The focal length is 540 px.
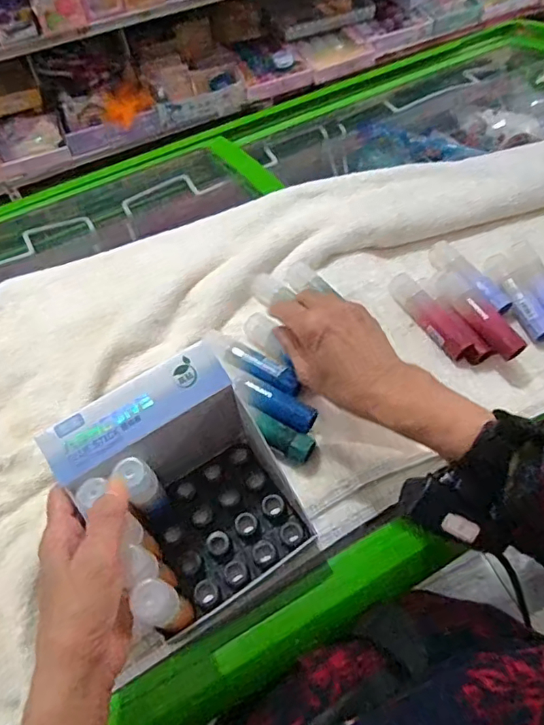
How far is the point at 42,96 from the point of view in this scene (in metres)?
1.645

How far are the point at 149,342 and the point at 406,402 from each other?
0.789ft

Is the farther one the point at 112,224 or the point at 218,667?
the point at 112,224

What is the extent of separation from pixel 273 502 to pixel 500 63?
2.709 feet

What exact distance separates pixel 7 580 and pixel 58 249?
0.459m

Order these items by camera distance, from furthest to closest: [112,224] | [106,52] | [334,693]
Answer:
[106,52], [112,224], [334,693]

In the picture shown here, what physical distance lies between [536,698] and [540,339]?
0.364 metres

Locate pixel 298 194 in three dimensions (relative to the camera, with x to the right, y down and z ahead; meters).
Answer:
(0.030, -0.190, 0.614)

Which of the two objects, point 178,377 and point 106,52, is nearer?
point 178,377

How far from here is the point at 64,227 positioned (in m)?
0.723

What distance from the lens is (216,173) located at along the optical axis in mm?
762

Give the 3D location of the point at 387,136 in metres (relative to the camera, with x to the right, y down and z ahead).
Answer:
(0.181, -0.352, 0.847)

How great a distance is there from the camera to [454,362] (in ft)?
1.615

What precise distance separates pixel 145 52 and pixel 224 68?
262 millimetres

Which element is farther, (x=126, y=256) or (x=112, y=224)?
(x=112, y=224)

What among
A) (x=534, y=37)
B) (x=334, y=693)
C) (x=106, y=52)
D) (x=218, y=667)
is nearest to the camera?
(x=334, y=693)

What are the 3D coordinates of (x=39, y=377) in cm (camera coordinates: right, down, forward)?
(-20.1, 1.3, 46.9)

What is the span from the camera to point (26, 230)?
2.306 feet

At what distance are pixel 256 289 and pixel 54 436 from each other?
25.1cm

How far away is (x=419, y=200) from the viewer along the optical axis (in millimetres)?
570

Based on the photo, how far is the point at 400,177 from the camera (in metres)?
0.602

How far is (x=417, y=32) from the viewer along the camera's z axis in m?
1.911

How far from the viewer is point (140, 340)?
48.2cm
